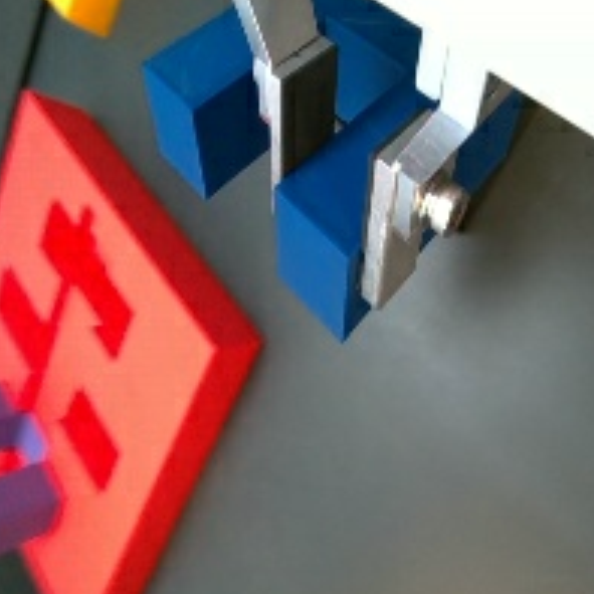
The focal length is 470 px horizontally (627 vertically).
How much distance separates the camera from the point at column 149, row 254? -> around 30.7 cm
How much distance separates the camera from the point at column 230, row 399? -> around 32.8 cm
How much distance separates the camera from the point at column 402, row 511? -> around 27.5 cm
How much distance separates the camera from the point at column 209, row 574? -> around 35.2 cm
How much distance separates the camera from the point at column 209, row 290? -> around 32.3 cm
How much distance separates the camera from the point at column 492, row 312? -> around 24.9 cm
